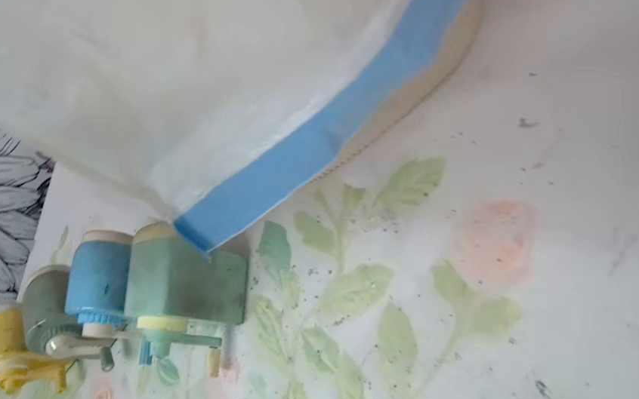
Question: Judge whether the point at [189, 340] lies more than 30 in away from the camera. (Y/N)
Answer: N

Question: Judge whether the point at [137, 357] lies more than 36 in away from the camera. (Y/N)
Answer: N

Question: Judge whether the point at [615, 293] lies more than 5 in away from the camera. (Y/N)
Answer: Y

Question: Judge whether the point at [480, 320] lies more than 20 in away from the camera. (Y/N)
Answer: N

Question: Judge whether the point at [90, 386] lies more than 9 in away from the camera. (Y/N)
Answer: Y

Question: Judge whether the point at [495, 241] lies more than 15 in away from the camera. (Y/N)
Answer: N

